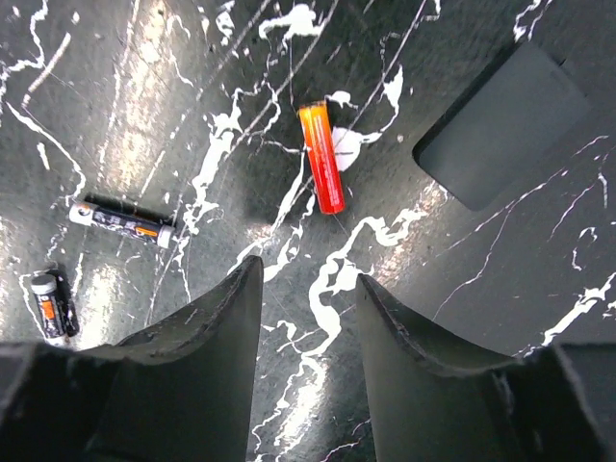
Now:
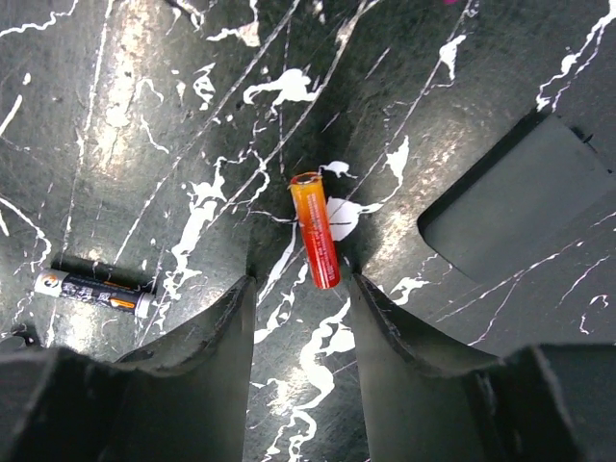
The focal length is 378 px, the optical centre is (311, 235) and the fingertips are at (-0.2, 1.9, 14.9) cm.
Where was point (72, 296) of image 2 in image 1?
[102, 224]
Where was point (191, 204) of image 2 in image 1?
[210, 135]
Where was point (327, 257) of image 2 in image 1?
[332, 181]
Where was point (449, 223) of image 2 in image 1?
[442, 148]
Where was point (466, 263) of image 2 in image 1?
[459, 188]
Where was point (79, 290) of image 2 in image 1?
[108, 219]
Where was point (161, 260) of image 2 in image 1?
[182, 192]
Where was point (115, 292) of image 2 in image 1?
[140, 222]
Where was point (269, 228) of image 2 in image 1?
[280, 159]
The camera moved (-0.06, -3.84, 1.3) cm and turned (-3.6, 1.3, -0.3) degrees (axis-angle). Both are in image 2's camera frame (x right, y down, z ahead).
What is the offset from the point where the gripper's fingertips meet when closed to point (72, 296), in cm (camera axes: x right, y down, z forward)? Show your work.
Same point in image 1: (102, 224)
Lens distortion: small
Corrected for the turn = (102, 224) rotated by (3.6, -1.3, 0.3) degrees = (90, 199)
Parallax in y = 199 - 296 = -97 px
Pixels from centre = 199 - 235 = -36 px
Depth = (focal length * move down - pixels from centre * move ahead) / parallax = (378 * (-3.84) - (-36) * 1.3) / (-97) = (-1451.52 - (-46.8)) / (-97) = -1404.72 / (-97) = 14.5 cm
Right of the camera = (x - centre x) * depth / focal length = (72 - 311) * 14.5 / 378 = -9.2 cm
Down from the camera = (y - centre y) * depth / focal length = (296 - 235) * 14.5 / 378 = 2.3 cm
Offset = (right, down, depth) - fingertips = (-9.2, 2.3, 14.5) - (-0.2, 1.9, 14.9) = (-9.0, 0.4, -0.4) cm
Would the fingertips close on that exact spot? no
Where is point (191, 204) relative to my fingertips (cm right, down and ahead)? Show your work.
Same point in image 1: (210, 135)
Lens distortion: small
Corrected for the turn = (210, 135) rotated by (3.6, -1.3, 0.3) degrees = (199, 108)
Parallax in y = 108 - 204 = -96 px
Pixels from centre = 108 - 235 = -127 px
Depth = (focal length * move down - pixels from centre * move ahead) / parallax = (378 * (-3.84) - (-127) * 1.3) / (-96) = (-1451.52 - (-165.1)) / (-96) = -1286.42 / (-96) = 13.4 cm
Right of the camera = (x - centre x) * depth / focal length = (191 - 311) * 13.4 / 378 = -4.3 cm
Down from the camera = (y - centre y) * depth / focal length = (204 - 235) * 13.4 / 378 = -1.1 cm
Offset = (right, down, depth) - fingertips = (-4.3, -1.1, 13.4) - (-0.2, 1.9, 14.9) = (-4.1, -3.0, -1.5) cm
Would the fingertips close on that exact spot? no
